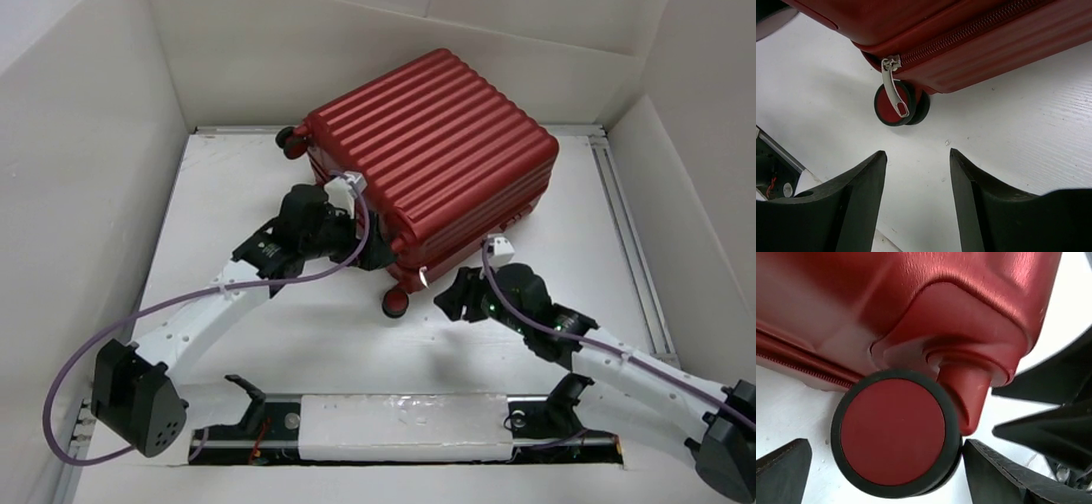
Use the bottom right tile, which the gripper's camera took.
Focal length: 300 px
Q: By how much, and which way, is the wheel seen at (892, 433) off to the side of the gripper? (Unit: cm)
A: right 0.3 cm
